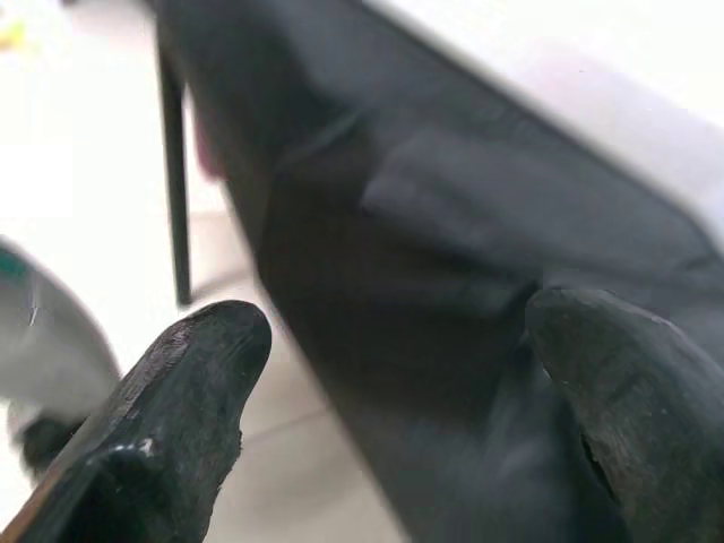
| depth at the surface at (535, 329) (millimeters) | 97 |
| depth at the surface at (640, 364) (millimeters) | 70 |
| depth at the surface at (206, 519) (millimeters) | 72 |
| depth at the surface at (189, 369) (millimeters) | 68 |
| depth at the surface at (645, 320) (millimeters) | 73 |
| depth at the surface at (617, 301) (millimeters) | 83 |
